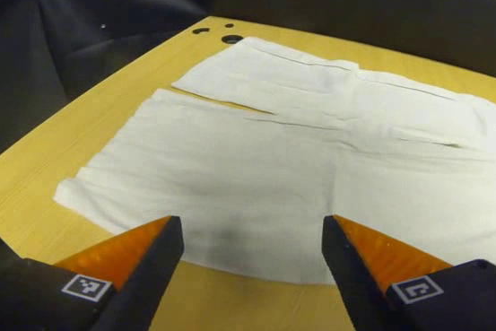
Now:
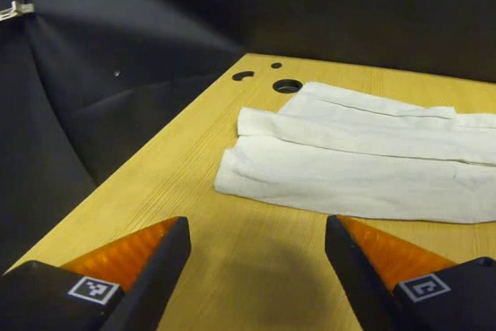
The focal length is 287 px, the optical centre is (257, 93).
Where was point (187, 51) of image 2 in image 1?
[163, 12]
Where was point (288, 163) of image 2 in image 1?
[215, 80]
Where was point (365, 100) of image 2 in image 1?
[283, 49]
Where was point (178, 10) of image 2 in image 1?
out of view
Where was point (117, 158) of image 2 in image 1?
hidden
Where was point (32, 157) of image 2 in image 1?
[29, 95]
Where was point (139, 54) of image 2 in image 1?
[124, 12]
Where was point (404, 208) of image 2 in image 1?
[283, 110]
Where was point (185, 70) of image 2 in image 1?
[159, 26]
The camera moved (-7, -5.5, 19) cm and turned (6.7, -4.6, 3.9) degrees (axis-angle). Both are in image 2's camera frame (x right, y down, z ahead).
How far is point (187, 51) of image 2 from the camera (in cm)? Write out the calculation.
In image 1: (163, 12)
Lens distortion: too large to triangulate
Estimated depth ≈ 70.1 cm
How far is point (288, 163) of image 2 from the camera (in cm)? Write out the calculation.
In image 1: (215, 80)
Lens distortion: too large to triangulate
Estimated depth ≈ 32.5 cm
